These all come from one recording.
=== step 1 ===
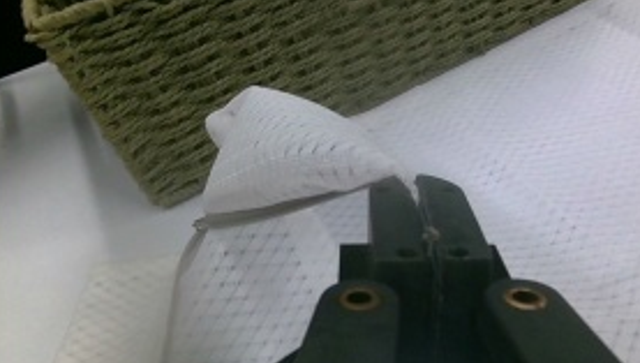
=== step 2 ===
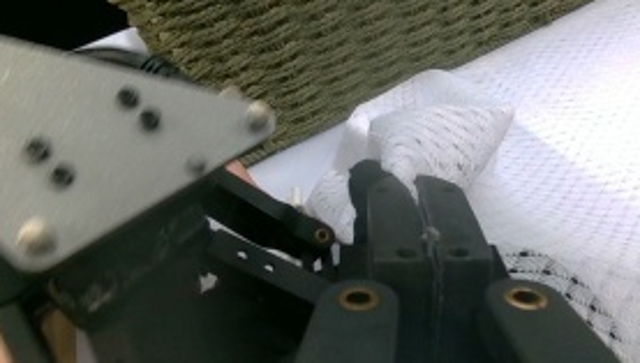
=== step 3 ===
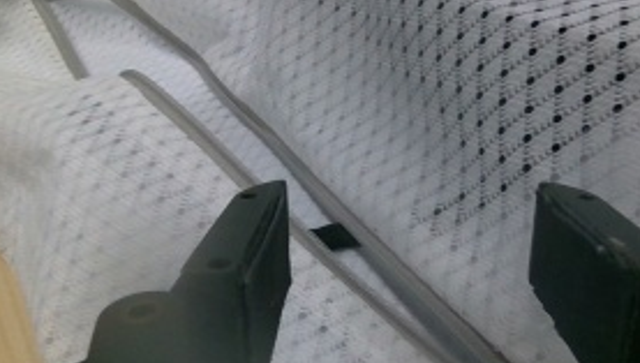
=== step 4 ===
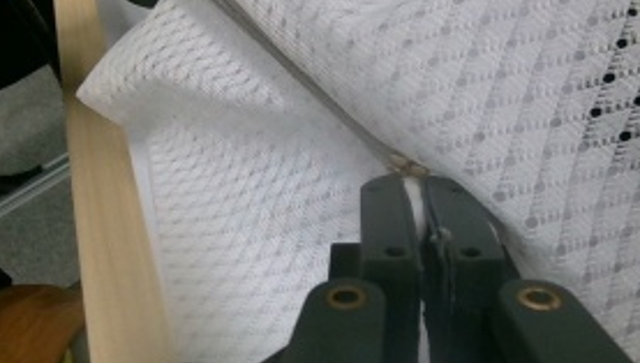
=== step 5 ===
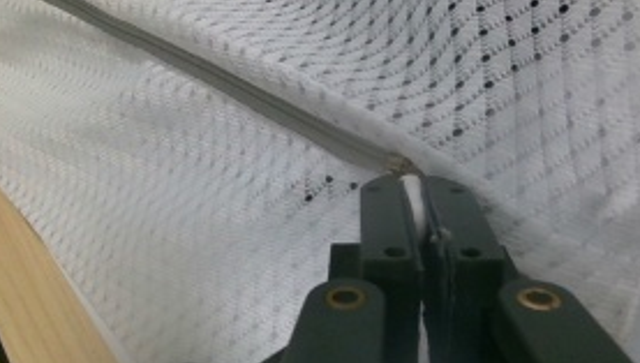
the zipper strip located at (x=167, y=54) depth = 20.1 cm
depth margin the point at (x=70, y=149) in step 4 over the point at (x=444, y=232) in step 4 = 18.4 cm
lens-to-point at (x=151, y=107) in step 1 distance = 27.4 cm
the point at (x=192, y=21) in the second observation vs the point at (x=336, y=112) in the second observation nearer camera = the point at (x=192, y=21) in the second observation
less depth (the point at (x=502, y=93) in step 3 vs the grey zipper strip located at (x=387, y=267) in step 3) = the point at (x=502, y=93) in step 3
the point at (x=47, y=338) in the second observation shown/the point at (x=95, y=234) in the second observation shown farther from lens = the point at (x=47, y=338) in the second observation shown
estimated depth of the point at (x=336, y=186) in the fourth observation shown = 17.0 cm
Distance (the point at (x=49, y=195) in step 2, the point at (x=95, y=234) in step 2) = 1.2 cm
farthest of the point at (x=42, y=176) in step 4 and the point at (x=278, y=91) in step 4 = the point at (x=42, y=176) in step 4
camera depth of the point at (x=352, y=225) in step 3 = 16.8 cm
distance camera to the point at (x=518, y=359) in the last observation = 5.9 cm
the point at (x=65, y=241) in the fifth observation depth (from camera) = 20.8 cm
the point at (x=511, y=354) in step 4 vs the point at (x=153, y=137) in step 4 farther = the point at (x=153, y=137) in step 4
